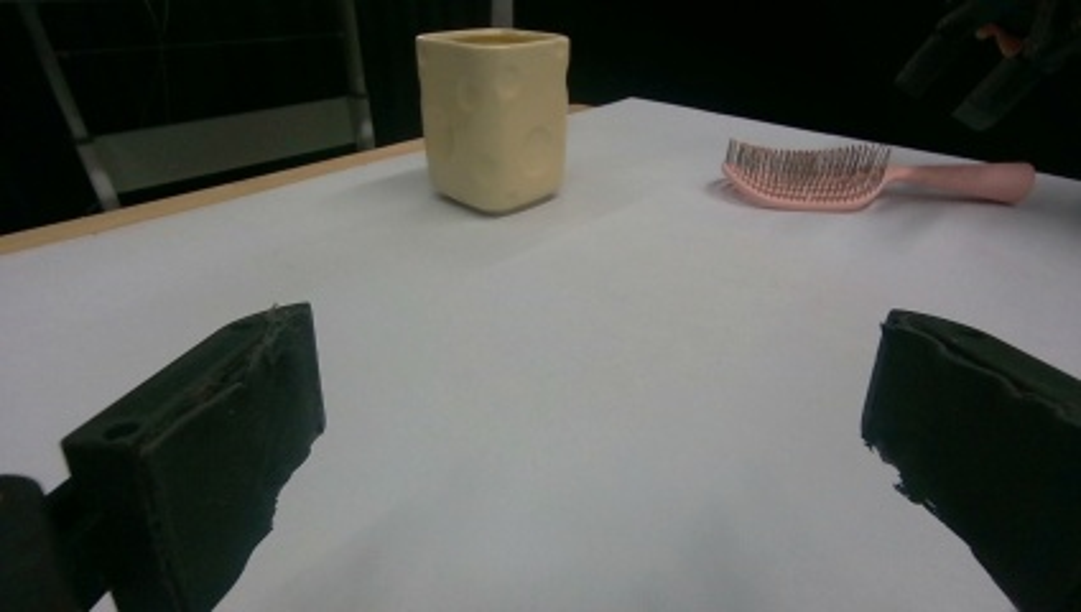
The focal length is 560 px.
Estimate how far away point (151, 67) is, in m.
1.469
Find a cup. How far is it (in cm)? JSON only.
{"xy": [490, 70], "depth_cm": 33.0}
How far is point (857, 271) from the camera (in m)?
0.328
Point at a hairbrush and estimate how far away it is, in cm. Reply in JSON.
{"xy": [827, 179], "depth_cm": 41.3}
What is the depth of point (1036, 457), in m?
0.062
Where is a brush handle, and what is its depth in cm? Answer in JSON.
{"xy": [985, 182], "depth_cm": 41.6}
